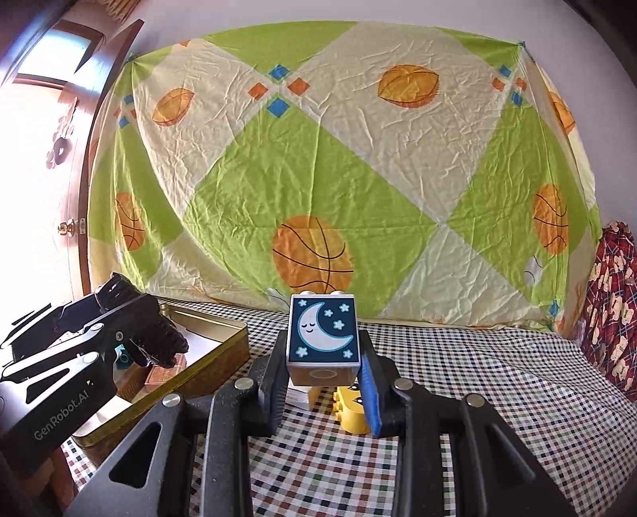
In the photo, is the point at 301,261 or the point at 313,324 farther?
the point at 301,261

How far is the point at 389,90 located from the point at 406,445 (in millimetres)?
531

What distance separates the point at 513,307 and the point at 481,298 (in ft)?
0.306

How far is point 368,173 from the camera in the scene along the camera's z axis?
40.7 cm

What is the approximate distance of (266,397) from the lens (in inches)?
2.83

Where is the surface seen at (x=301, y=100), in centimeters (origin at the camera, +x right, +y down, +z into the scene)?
(-3.9, -34.3, 39.5)

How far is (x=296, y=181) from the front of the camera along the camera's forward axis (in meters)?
0.425

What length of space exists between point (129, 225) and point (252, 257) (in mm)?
388

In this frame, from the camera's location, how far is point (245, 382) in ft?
0.249

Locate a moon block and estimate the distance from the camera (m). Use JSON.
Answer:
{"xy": [323, 338], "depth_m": 0.102}

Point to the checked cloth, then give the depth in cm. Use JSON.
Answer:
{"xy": [497, 382], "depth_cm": 25.6}

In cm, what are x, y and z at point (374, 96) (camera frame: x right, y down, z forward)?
(10.3, -34.6, 37.8)

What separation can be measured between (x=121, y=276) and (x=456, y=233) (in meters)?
0.480

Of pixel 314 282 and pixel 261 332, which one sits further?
pixel 314 282

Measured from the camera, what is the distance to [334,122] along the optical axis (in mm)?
397

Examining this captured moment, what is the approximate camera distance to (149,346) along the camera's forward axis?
0.118 meters

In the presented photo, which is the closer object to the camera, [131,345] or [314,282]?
[131,345]

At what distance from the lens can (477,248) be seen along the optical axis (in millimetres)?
400

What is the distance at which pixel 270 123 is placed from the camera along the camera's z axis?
16.17 inches
